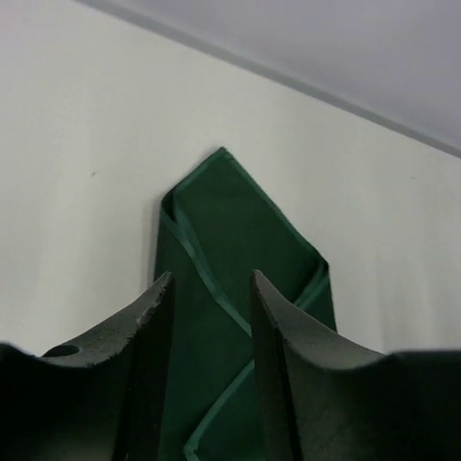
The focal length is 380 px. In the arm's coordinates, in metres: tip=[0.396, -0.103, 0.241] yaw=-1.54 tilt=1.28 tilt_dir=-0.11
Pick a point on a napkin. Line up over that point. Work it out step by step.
Napkin: pixel (236, 230)
Going straight down, the gripper lands at: (104, 336)
Error right in the image ≈ 0.134 m
Error up in the image ≈ 0.121 m
Image right, in the arm's axes = (cos(yaw), sin(yaw)) = (cos(-1.54), sin(-1.54)) = (0.031, -1.000)
Image up, in the arm's axes = (-sin(yaw), cos(yaw)) = (1.000, 0.031)
Move = error right × image right + error up × image up = 0.134 × (0.031, -1.000) + 0.121 × (1.000, 0.031) = (0.125, -0.130) m
Goal = tip + move = (0.396, -0.103) + (0.125, -0.130) = (0.521, -0.233) m
Distance to move = √(0.125² + (-0.130)²) = 0.180 m
Lined up to begin with (within 0.02 m)? 0.180 ≥ 0.02, so no
